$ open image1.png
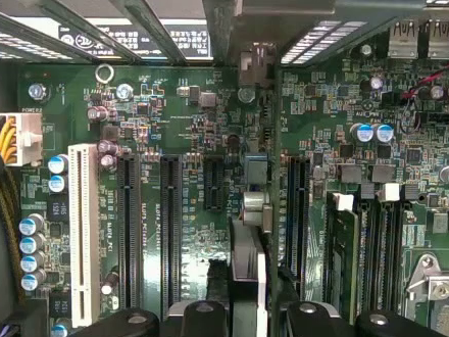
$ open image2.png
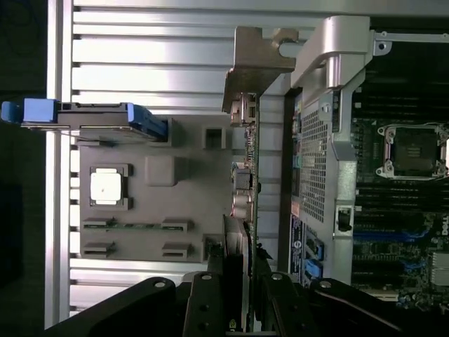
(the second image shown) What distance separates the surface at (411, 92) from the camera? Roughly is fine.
370 millimeters
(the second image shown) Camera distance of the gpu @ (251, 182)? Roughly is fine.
141 millimeters
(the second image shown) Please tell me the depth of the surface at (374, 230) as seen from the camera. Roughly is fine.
378 millimeters
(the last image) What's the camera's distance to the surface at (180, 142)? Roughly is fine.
391 millimeters
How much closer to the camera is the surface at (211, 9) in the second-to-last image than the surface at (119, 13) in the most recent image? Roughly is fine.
301 millimeters
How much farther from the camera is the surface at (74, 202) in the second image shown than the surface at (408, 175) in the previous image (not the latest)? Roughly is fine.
208 millimeters
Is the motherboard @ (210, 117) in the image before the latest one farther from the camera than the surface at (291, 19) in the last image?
No
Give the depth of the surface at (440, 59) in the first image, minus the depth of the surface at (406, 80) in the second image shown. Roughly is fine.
-182 millimeters
